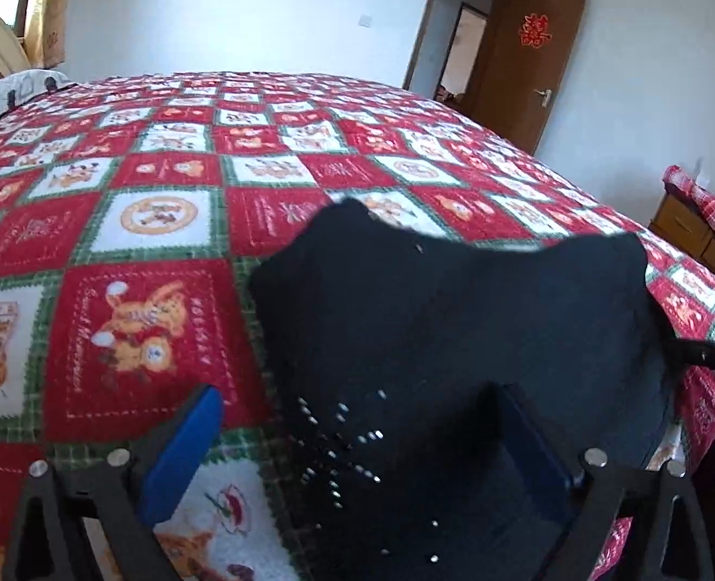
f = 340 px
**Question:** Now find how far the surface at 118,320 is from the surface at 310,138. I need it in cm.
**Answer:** Roughly 31.8 centimetres

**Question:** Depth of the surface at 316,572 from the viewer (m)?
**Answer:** Roughly 0.073 metres

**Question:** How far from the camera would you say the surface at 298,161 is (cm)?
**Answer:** Roughly 28.9 centimetres

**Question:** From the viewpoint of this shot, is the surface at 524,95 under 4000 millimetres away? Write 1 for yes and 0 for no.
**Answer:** 1

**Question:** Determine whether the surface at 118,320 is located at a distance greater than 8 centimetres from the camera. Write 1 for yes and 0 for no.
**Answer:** 1

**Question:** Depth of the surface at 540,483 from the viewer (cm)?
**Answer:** Roughly 7.1 centimetres

